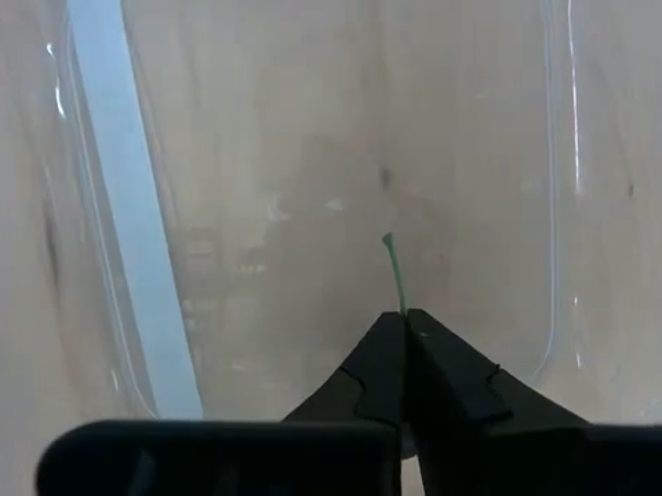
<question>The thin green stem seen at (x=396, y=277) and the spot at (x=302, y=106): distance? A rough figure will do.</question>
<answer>Estimated: 2 in.</answer>
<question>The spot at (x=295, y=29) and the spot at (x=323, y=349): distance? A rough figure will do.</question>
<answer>Estimated: 3 in.</answer>
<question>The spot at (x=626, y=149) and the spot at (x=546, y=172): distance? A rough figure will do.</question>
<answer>Estimated: 1 in.</answer>
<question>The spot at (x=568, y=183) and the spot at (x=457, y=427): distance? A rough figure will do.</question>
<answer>Estimated: 3 in.</answer>
